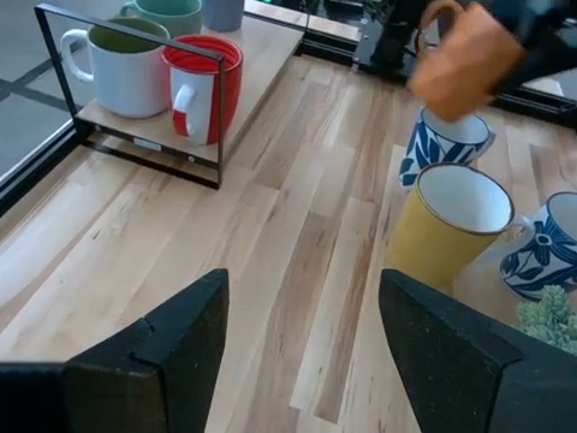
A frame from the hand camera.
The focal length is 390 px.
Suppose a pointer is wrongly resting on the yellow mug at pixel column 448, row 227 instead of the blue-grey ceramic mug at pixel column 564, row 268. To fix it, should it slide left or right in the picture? Right.
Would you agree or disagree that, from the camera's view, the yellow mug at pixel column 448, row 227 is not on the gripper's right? Disagree.
